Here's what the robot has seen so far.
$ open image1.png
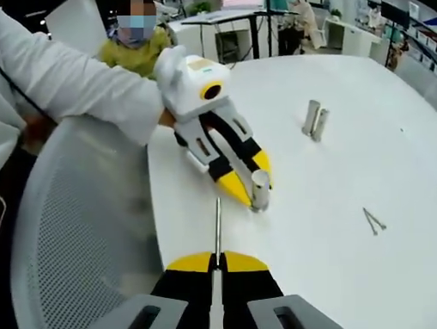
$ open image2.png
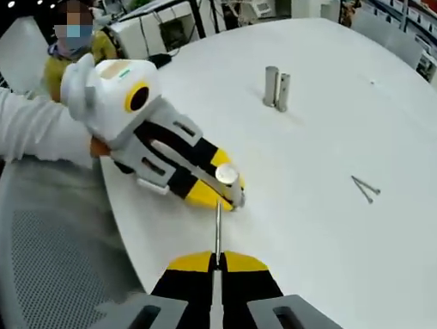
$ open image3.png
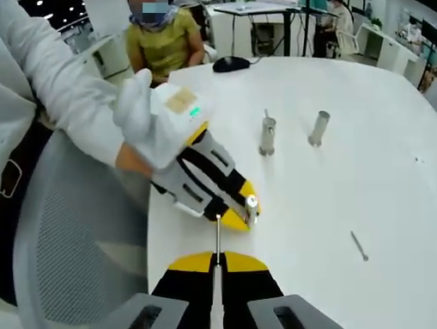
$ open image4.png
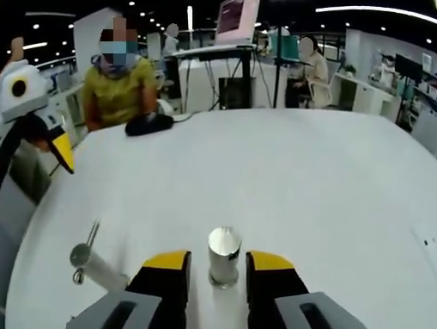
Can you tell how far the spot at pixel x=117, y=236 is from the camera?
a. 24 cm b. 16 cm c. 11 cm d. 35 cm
b.

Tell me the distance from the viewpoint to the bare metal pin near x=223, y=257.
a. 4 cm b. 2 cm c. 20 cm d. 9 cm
d.

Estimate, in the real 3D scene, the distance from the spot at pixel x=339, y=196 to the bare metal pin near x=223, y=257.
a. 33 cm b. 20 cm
b.

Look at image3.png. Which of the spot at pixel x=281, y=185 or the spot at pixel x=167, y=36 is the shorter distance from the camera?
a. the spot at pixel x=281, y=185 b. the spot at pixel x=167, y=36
a.

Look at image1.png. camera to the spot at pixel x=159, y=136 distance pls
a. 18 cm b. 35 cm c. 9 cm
b.

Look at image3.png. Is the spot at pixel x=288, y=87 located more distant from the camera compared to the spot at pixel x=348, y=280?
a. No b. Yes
b.

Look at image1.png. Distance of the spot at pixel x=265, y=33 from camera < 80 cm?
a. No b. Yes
a.

